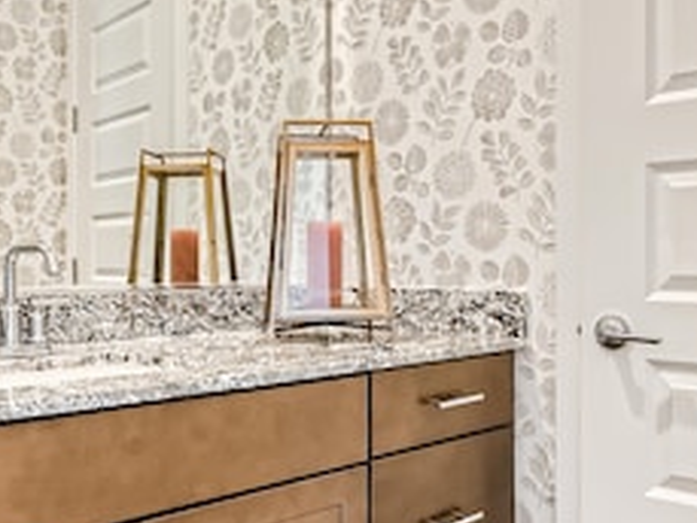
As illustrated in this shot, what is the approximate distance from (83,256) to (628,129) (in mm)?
1090

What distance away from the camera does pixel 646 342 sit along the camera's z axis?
68.4 inches

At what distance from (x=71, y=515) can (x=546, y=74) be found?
4.24ft

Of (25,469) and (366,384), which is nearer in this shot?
(25,469)

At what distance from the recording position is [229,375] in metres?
1.31

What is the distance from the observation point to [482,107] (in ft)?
6.58

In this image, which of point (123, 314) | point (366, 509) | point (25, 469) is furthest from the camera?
point (123, 314)

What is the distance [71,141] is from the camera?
1.79 metres

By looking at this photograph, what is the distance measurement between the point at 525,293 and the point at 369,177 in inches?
16.3

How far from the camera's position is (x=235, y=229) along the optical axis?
2127 millimetres

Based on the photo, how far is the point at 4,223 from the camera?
169 centimetres

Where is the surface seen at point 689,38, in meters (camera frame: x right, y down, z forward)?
(0.60, -0.40, 1.70)

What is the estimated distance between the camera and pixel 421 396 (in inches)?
66.3

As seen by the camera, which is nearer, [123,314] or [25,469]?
[25,469]

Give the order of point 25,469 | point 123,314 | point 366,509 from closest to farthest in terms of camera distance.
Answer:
point 25,469 → point 366,509 → point 123,314

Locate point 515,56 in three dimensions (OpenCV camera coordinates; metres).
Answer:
(0.34, -0.43, 1.95)

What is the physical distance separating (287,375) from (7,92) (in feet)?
2.72

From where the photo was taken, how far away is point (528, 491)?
6.33 ft

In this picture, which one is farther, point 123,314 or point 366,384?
point 123,314

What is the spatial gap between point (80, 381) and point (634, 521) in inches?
43.1

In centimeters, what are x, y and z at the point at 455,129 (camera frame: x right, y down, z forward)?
(23, -29, 205)

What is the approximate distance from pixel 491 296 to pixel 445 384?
307 millimetres

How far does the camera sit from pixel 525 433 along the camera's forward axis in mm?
1937
